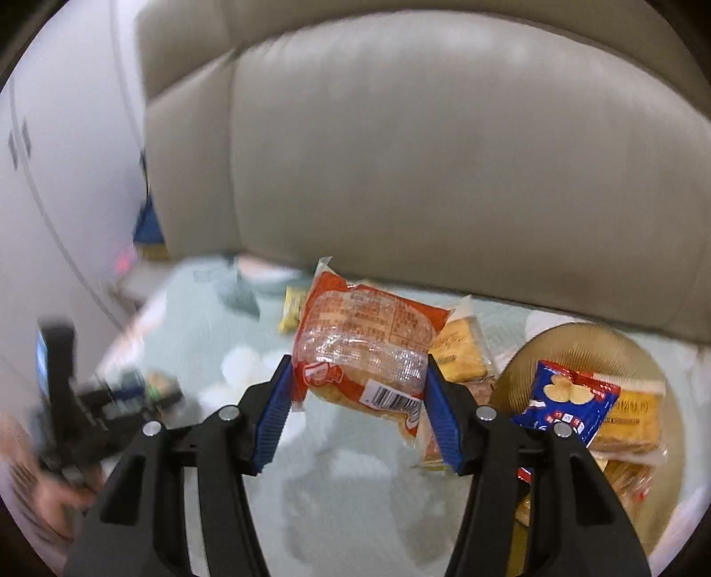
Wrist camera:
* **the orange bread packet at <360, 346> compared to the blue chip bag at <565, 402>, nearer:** The orange bread packet
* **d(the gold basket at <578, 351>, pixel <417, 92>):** 12 in
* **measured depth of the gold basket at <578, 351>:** 9 in
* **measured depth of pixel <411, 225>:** 12 in
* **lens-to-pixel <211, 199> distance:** 15 in
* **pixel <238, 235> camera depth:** 17 in
